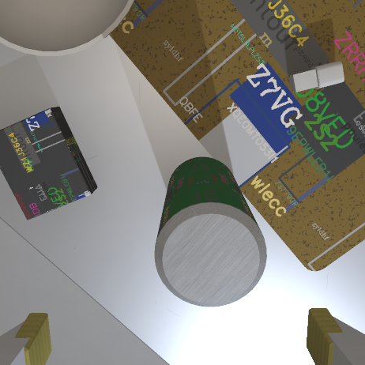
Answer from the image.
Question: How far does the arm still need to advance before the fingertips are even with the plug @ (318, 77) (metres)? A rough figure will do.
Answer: about 0.19 m

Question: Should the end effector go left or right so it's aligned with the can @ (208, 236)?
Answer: right

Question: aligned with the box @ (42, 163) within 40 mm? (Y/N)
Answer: N

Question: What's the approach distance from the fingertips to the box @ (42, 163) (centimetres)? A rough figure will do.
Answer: about 19 cm

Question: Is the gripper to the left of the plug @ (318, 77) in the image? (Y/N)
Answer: Y

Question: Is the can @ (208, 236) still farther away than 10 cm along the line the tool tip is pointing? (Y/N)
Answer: N

